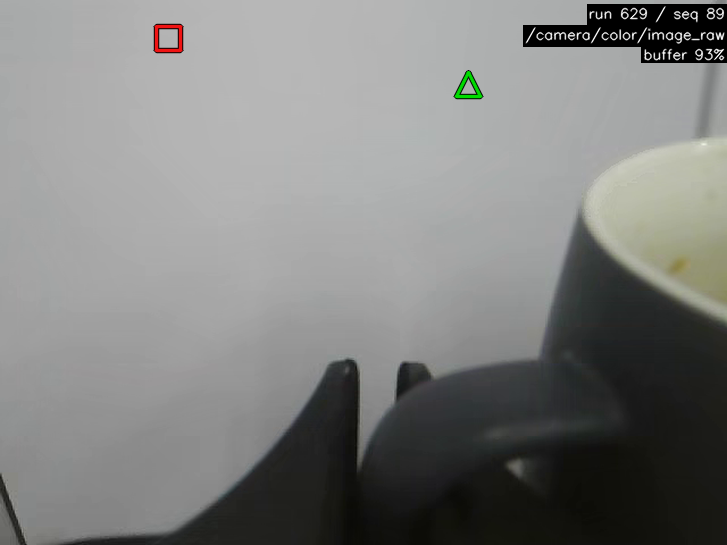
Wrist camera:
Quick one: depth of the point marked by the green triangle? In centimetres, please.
35.2
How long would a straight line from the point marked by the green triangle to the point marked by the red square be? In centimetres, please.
17.9
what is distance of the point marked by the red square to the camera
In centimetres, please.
31.1
